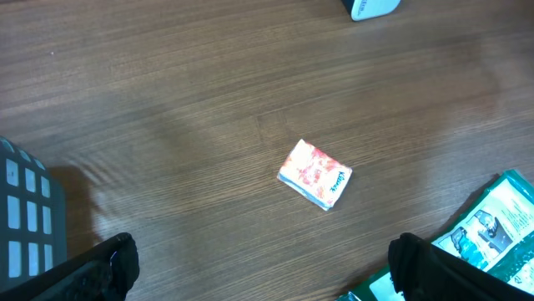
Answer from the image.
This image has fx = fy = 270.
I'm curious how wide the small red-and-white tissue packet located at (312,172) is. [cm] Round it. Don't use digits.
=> Seven centimetres.
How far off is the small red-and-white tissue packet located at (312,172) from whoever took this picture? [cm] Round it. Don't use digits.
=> Thirty-two centimetres.
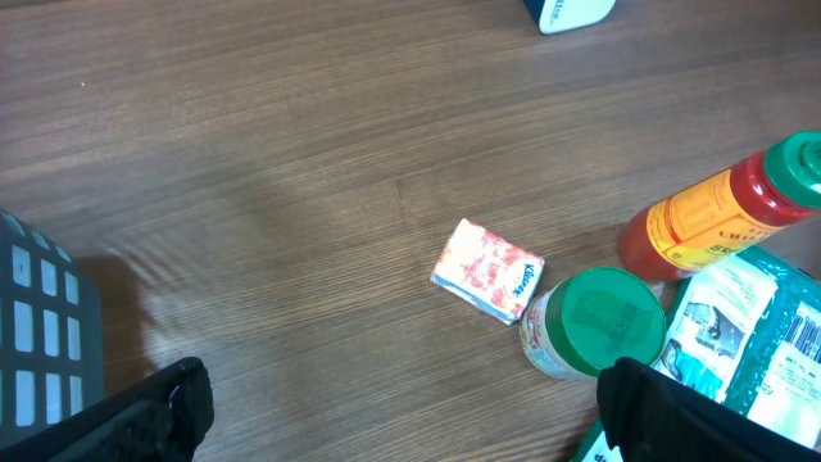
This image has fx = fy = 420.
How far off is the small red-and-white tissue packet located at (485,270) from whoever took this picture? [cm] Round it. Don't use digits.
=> Thirty-two centimetres.
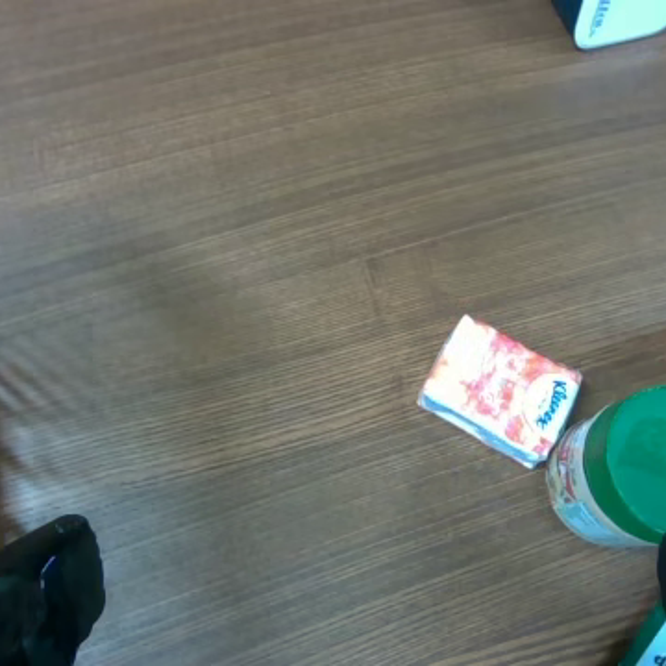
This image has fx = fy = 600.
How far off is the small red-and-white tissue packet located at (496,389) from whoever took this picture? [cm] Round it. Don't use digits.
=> Thirty-two centimetres.
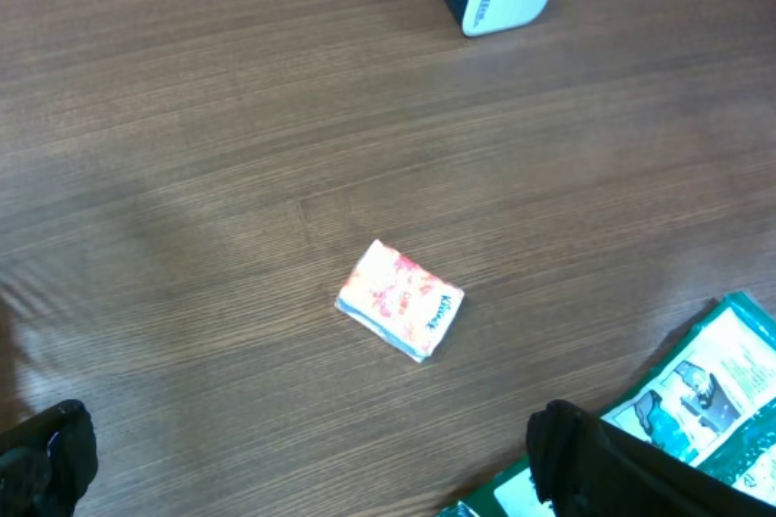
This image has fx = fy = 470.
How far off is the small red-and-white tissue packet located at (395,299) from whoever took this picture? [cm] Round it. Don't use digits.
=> Thirty-two centimetres.
